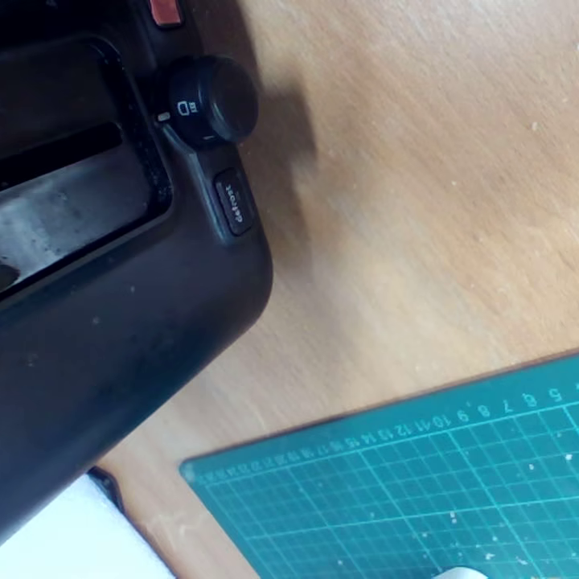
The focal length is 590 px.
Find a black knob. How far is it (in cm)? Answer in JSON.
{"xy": [215, 100], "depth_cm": 23.1}
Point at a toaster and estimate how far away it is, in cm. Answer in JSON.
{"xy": [66, 337], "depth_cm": 19.5}
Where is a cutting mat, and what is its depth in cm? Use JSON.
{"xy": [549, 482], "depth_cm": 33.6}
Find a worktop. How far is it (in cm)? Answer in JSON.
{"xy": [468, 201], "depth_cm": 27.7}
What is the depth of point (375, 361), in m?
0.35
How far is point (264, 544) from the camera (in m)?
0.51
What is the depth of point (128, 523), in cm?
60.6
